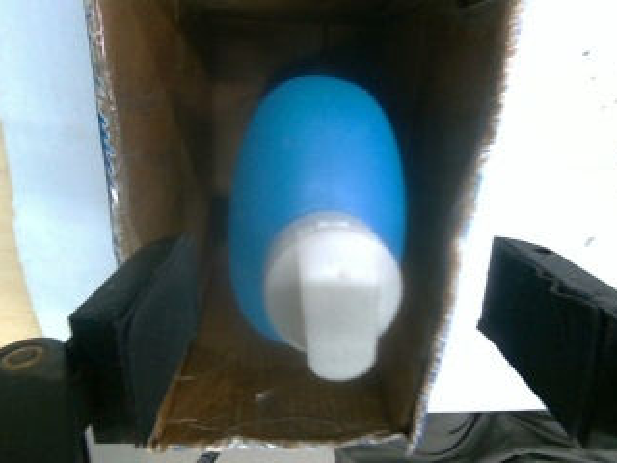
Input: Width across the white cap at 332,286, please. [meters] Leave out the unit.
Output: 0.031
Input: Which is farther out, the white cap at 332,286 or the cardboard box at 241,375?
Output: cardboard box
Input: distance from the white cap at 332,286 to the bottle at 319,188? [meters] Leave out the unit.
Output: 0.029
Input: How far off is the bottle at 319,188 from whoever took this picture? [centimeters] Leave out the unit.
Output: 10.7
